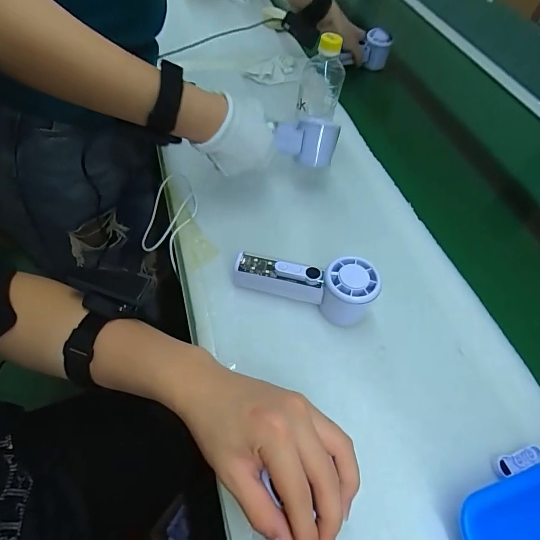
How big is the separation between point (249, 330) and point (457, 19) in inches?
48.86

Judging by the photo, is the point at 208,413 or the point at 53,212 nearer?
the point at 208,413

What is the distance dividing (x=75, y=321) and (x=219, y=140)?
22.8 cm

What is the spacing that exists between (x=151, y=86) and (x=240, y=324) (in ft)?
0.816

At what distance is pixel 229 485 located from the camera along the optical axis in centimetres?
25.0

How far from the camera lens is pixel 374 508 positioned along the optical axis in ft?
1.017

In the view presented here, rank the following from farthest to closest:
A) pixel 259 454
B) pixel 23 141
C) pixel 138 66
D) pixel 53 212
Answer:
pixel 53 212, pixel 23 141, pixel 138 66, pixel 259 454

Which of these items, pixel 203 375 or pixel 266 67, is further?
pixel 266 67

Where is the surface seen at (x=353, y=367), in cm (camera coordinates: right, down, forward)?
(8.6, 10.1, 37.3)

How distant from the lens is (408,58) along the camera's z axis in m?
1.032

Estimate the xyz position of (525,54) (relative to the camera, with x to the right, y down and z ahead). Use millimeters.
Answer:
(778, -656, 1091)

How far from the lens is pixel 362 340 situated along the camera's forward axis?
15.31 inches

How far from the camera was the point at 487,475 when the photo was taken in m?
0.328

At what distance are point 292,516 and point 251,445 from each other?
49 millimetres

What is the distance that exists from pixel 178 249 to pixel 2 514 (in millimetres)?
295

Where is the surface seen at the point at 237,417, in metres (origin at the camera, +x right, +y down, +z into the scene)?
(-0.023, 0.103, 0.250)

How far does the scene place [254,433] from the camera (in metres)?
0.243

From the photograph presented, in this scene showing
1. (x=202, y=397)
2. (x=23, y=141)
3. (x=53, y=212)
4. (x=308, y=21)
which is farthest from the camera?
(x=308, y=21)

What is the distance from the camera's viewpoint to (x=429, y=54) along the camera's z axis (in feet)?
3.329

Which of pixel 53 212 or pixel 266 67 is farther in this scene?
pixel 266 67

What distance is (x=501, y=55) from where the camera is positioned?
3.655 ft

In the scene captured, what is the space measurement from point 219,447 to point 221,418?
20 millimetres

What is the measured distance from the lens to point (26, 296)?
321 millimetres
